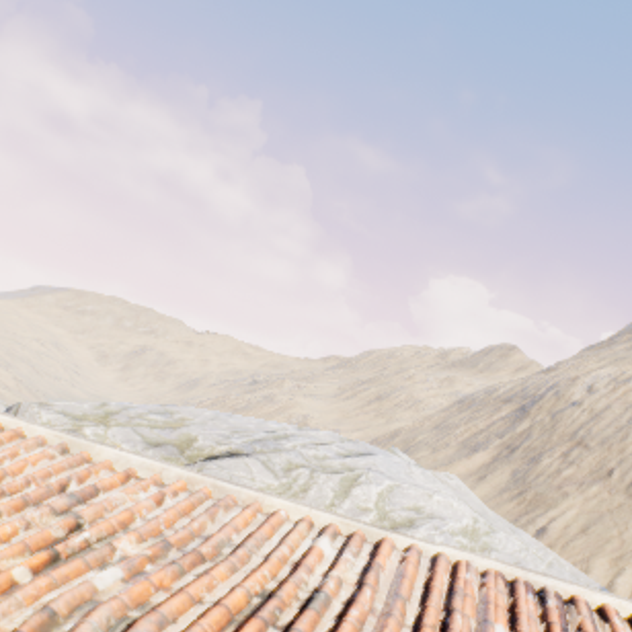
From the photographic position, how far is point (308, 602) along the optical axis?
129 inches

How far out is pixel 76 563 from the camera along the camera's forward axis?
127 inches

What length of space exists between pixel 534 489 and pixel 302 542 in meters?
40.9

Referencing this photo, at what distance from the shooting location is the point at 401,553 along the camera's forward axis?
162 inches

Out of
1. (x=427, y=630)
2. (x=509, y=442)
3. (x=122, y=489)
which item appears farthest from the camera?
(x=509, y=442)

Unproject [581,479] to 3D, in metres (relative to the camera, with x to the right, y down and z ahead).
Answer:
(17.15, 10.66, 39.86)

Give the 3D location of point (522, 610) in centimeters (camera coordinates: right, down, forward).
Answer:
(120, 172, 353)

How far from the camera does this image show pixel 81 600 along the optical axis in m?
2.97

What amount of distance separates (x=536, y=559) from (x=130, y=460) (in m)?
17.0

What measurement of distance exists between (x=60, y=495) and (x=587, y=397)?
177 feet

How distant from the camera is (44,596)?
2.98 metres

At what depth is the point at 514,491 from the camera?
41842 mm

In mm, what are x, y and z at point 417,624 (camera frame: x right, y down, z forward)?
(545, 1654, 3271)

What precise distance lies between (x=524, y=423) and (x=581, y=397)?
518 cm

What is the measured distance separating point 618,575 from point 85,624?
32.5m

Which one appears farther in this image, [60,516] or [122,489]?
[122,489]

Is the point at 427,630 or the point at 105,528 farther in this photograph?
the point at 105,528

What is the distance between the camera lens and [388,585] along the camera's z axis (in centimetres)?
367

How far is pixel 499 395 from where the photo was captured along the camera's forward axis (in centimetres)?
6810

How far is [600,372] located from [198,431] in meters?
50.9

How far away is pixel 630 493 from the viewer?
120ft

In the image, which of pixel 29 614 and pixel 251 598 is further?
pixel 251 598

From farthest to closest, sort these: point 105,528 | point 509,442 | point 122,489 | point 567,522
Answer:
point 509,442
point 567,522
point 122,489
point 105,528
